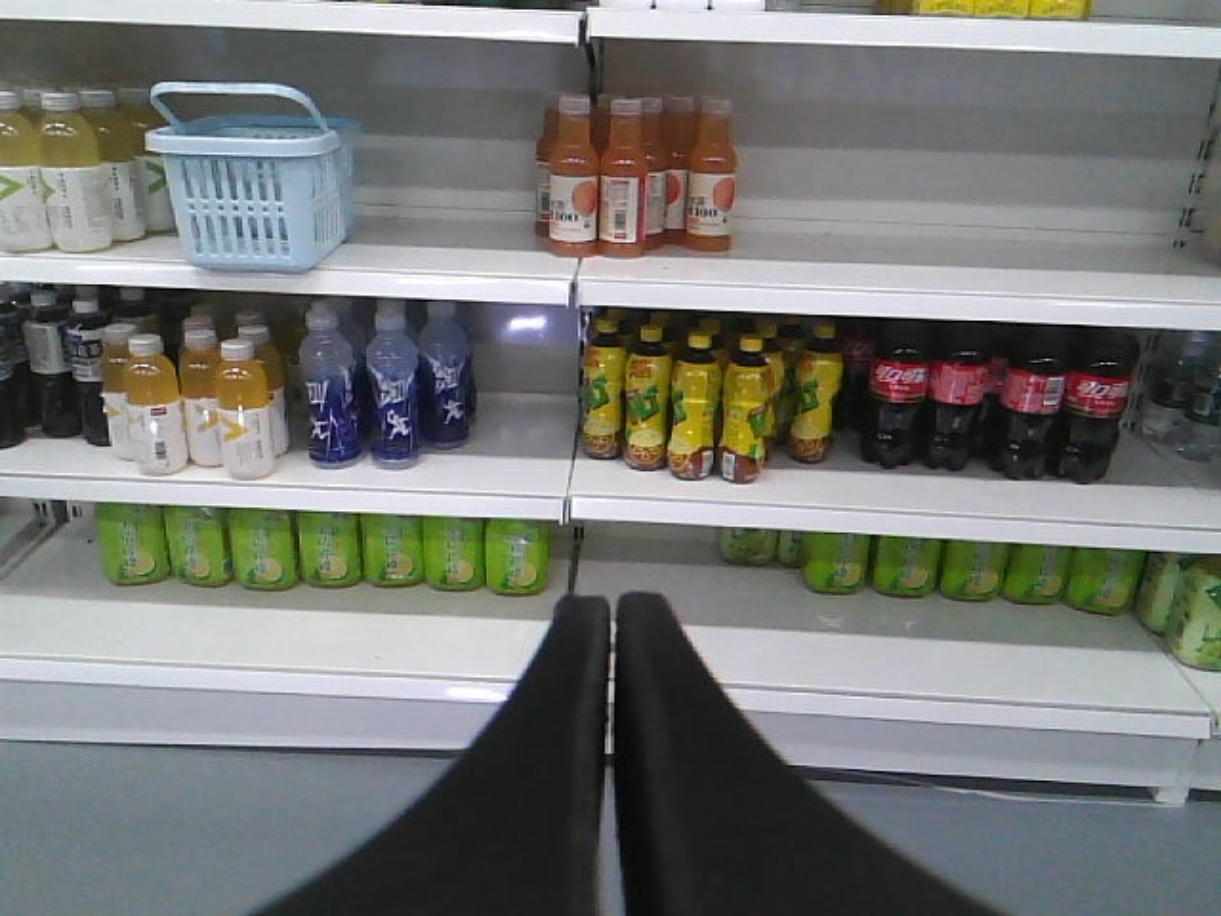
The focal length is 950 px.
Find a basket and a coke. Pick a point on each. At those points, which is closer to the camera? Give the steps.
Basket: pixel (260, 182), depth: about 107.5 cm
Coke: pixel (901, 361), depth: about 131.5 cm
Comparison: 107.5 < 131.5
Closer: basket
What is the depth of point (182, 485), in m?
1.268
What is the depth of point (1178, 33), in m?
1.029
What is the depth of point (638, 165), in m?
1.218
